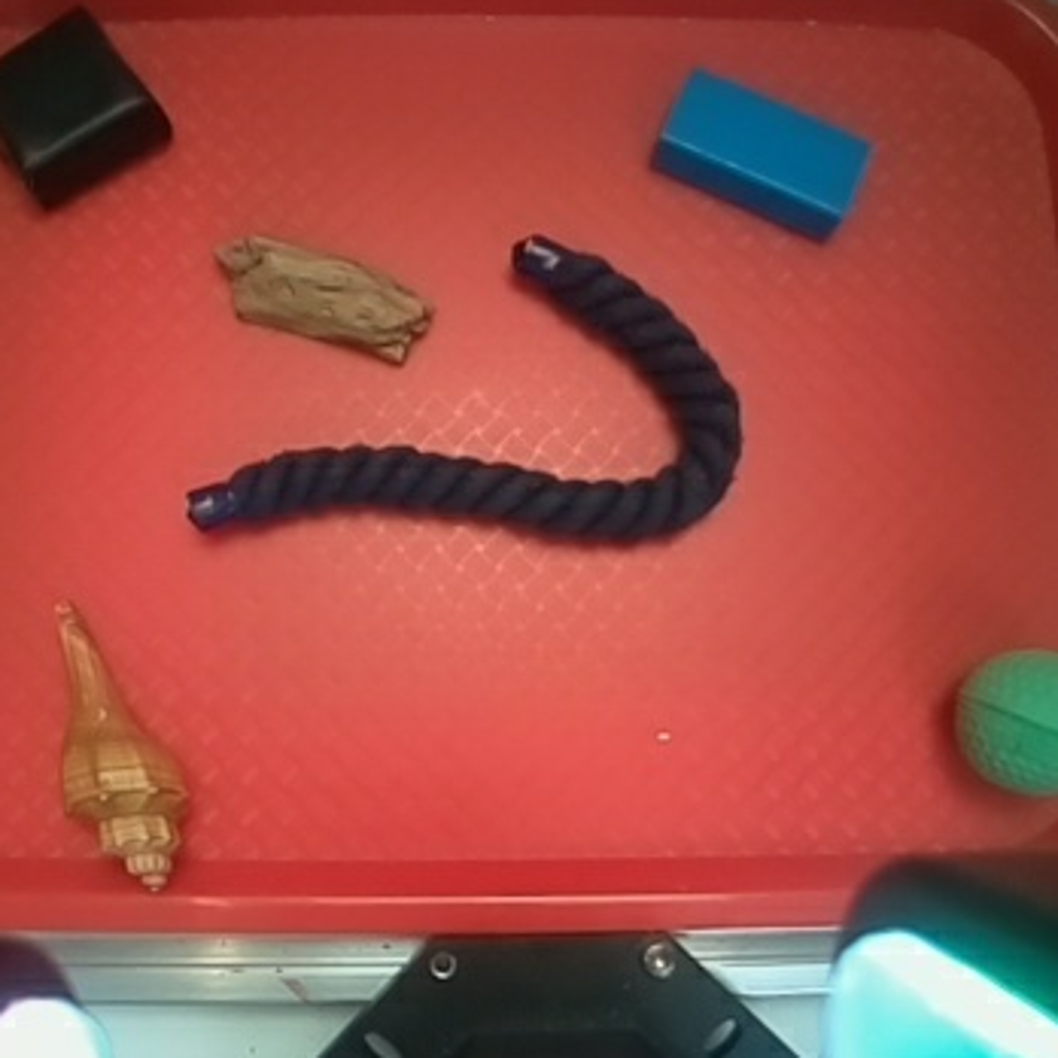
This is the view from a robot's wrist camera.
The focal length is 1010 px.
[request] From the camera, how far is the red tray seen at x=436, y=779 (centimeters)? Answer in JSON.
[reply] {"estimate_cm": 29.6}
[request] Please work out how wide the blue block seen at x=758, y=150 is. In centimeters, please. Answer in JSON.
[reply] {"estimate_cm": 3.5}
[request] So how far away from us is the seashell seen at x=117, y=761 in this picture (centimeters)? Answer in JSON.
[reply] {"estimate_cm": 27.7}
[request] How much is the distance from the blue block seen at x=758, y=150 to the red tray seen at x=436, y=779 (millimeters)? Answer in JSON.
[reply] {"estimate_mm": 216}
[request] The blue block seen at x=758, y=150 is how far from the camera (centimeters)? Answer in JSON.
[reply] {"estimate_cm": 30.2}
